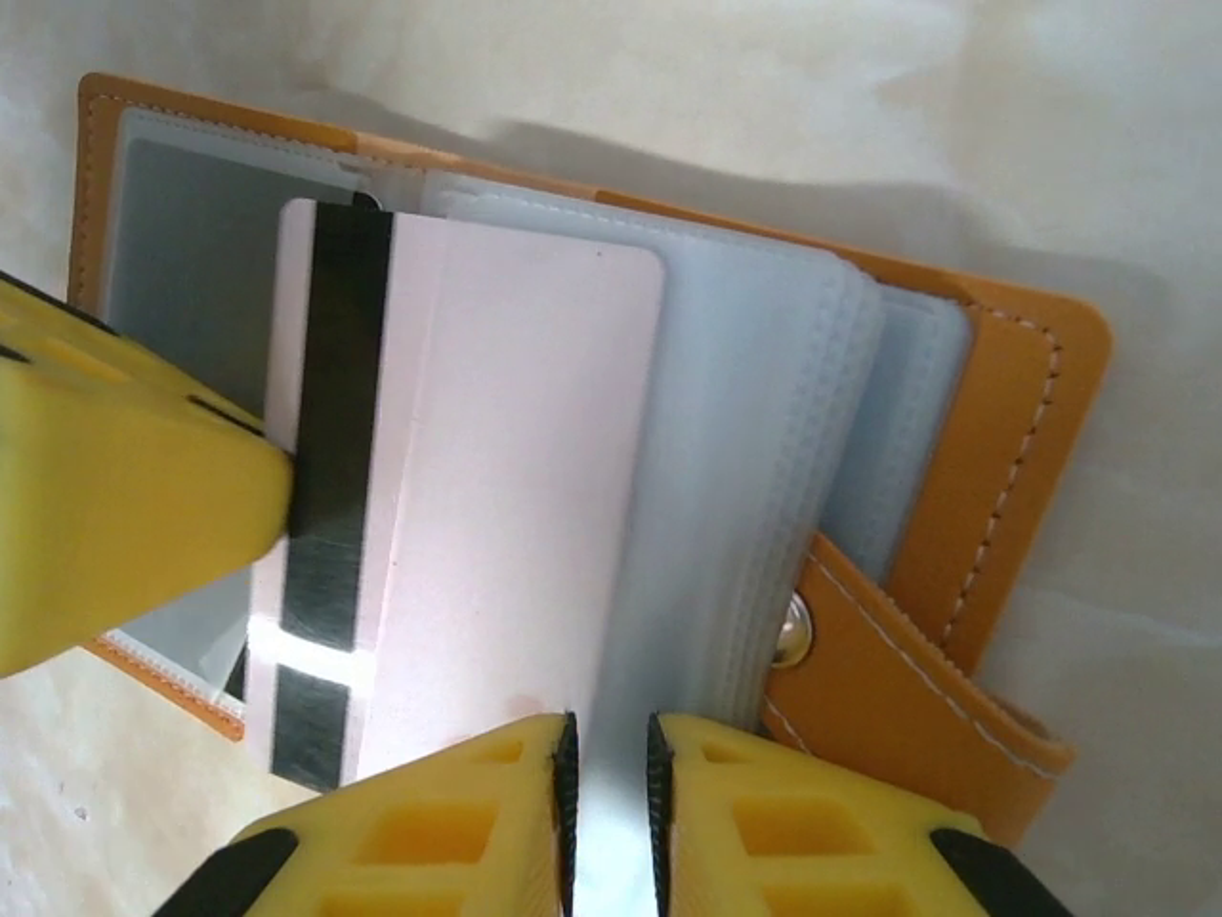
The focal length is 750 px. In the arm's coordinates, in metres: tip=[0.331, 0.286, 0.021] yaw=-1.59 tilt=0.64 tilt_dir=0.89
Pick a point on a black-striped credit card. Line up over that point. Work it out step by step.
Black-striped credit card: at (480, 440)
Going straight down, the gripper lands at: (616, 750)
Offset right in the picture ~ -0.016 m
Offset up in the picture ~ 0.039 m
Picture right, in the arm's axes = (cos(yaw), sin(yaw)) = (cos(-1.59), sin(-1.59)) = (-0.019, -1.000)
Picture up, in the arm's axes = (-sin(yaw), cos(yaw)) = (1.000, -0.019)
Move = offset right * picture right + offset up * picture up = -0.016 * (-0.019, -1.000) + 0.039 * (1.000, -0.019) = (0.039, 0.015) m
Goal = tip + move = (0.331, 0.286) + (0.039, 0.015) = (0.370, 0.301) m
Distance to move = sqrt(0.039**2 + 0.015**2) = 0.042 m
Lined up before moving (within 0.02 m)? 0.042 >= 0.02, so no
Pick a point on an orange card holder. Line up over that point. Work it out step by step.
Orange card holder: at (993, 440)
Going straight down, the gripper lands at: (616, 750)
Offset right in the picture ~ 0.041 m
Offset up in the picture ~ 0.040 m
Picture right, in the arm's axes = (cos(yaw), sin(yaw)) = (cos(-1.59), sin(-1.59)) = (-0.019, -1.000)
Picture up, in the arm's axes = (-sin(yaw), cos(yaw)) = (1.000, -0.019)
Move = offset right * picture right + offset up * picture up = 0.041 * (-0.019, -1.000) + 0.040 * (1.000, -0.019) = (0.039, -0.042) m
Goal = tip + move = (0.331, 0.286) + (0.039, -0.042) = (0.370, 0.244) m
Distance to move = sqrt(0.039**2 + (-0.042)**2) = 0.057 m
Lined up before moving (within 0.02 m)? 0.057 >= 0.02, so no
